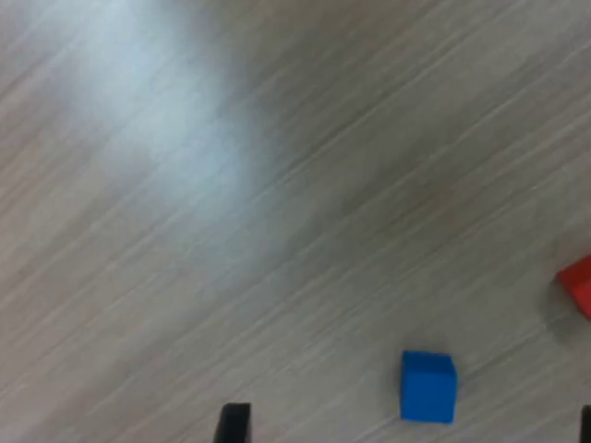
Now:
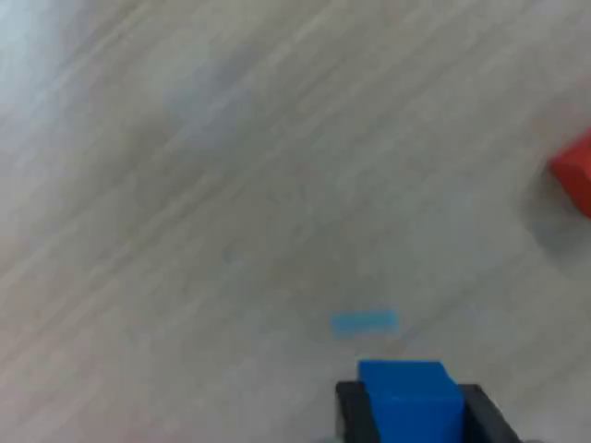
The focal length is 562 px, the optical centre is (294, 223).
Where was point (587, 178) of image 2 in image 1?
[575, 297]
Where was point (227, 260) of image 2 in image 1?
[339, 323]
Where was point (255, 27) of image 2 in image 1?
[366, 184]
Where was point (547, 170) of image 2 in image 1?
[555, 280]
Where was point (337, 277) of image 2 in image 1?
[411, 339]
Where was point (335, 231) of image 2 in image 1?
[411, 310]
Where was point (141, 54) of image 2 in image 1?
[296, 197]
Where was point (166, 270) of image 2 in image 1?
[301, 326]
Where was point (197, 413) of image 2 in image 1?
[314, 418]
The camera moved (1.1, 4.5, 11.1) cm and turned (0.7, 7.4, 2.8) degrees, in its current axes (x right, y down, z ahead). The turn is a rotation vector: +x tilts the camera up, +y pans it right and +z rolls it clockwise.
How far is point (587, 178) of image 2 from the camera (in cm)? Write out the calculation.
Same point in image 1: (575, 297)
Lens distortion: small
With the camera's turn undone = (575, 297) rotated by (-0.7, -7.4, -2.8) degrees = (493, 288)
Disparity in y = 288 − 178 = 110 px
Pixels from centre = 288 − 223 = 65 px
Depth = (focal length × move down − pixels from centre × move ahead) / disparity = (562 × 4.5 − 65 × 11.1) / 110 = (2529 − 721.5) / 110 = 1807.5 / 110 = 16.4 cm
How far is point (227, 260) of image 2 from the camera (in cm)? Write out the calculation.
Same point in image 1: (339, 323)
Lens distortion: small
With the camera's turn undone = (339, 323) rotated by (-0.7, -7.4, -2.8) degrees = (271, 329)
Disparity in y = 329 − 260 = 69 px
Pixels from centre = 329 − 223 = 106 px
Depth = (focal length × move down − pixels from centre × move ahead) / disparity = (562 × 4.5 − 106 × 11.1) / 69 = (2529 − 1176.6) / 69 = 1352.4 / 69 = 19.6 cm
